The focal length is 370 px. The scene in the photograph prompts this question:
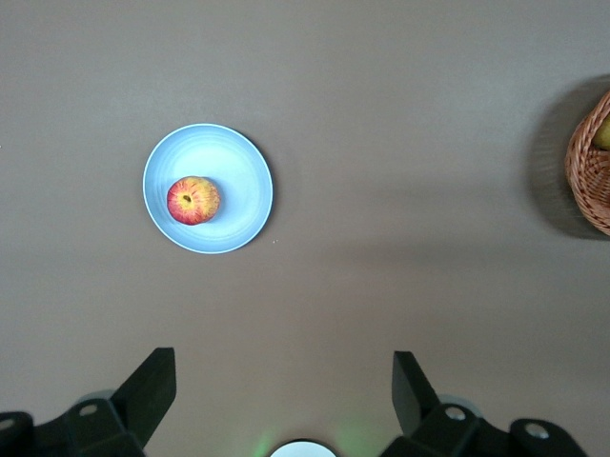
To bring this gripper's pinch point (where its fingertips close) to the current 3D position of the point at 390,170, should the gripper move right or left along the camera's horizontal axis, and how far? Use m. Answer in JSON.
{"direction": "right", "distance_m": 0.138}

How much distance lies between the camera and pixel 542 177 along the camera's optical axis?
1.882 feet

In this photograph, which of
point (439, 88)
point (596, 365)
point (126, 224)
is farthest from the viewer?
point (596, 365)

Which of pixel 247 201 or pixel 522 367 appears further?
pixel 522 367

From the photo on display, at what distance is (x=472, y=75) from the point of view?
54.2cm

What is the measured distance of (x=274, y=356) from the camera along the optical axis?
0.649m

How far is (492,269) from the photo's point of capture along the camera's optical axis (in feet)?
1.994

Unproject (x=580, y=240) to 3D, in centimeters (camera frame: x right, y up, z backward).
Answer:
(44.4, -1.3, -59.5)

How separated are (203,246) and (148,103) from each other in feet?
0.764

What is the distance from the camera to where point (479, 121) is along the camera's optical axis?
1.825 feet

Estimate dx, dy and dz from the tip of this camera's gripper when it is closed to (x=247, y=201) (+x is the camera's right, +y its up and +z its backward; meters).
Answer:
(-0.085, 0.111, -0.417)

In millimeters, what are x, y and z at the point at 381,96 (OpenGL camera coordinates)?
(110, 203, -550)

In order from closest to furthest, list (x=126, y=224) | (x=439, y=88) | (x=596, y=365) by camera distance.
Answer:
(x=439, y=88), (x=126, y=224), (x=596, y=365)

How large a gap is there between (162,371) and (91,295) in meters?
0.587

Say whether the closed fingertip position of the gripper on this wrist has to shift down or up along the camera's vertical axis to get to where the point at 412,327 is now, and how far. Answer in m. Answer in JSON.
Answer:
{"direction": "down", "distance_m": 0.100}

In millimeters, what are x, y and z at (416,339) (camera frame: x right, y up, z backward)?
(187, -185, -638)

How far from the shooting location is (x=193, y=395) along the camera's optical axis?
670 millimetres

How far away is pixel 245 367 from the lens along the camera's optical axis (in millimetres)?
655

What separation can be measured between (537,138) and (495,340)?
341mm

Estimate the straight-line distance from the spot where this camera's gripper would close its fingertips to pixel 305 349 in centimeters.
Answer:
50.2

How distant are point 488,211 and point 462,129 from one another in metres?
0.138

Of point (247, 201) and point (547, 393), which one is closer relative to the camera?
point (247, 201)

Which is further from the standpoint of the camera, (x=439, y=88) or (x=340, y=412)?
(x=340, y=412)

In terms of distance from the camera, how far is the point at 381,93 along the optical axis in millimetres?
550

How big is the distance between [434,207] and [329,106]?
8.96 inches

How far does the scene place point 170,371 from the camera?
146mm

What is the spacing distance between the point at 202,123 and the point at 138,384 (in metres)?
0.505
